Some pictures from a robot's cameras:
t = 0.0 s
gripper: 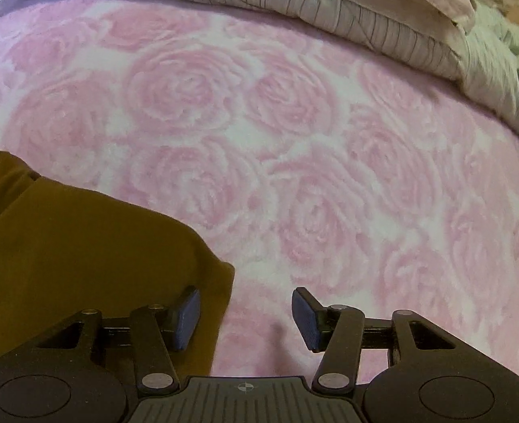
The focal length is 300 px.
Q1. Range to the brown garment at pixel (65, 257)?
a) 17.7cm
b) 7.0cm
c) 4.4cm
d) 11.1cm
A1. d)

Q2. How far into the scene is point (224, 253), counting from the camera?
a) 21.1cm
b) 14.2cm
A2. a)

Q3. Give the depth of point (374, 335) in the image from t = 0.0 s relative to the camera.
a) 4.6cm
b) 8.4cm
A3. b)

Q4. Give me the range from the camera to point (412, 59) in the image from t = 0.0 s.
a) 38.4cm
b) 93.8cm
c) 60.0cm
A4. a)

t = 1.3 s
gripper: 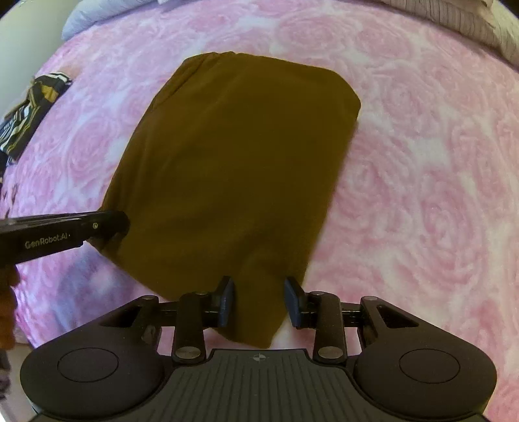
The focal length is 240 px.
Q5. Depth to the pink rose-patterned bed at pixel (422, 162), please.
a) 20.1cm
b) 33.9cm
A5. a)

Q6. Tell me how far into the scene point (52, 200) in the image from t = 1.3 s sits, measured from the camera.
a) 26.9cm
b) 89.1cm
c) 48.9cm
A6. a)

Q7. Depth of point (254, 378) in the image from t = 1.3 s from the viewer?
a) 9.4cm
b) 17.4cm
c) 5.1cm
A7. c)

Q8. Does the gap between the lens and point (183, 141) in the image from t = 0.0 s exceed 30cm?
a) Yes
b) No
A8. b)

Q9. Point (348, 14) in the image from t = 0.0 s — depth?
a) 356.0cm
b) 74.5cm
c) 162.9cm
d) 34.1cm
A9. d)

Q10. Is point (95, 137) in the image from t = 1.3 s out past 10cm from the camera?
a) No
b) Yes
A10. b)

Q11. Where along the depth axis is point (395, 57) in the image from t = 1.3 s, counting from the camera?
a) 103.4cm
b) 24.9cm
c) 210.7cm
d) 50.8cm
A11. b)

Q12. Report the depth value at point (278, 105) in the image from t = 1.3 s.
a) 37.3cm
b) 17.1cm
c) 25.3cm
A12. b)

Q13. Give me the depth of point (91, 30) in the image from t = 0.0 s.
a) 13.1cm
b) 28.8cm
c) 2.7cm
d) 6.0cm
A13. b)

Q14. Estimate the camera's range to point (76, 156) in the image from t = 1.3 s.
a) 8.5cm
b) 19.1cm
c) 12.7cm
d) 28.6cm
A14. d)

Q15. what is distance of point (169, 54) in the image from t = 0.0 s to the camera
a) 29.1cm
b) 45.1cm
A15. a)

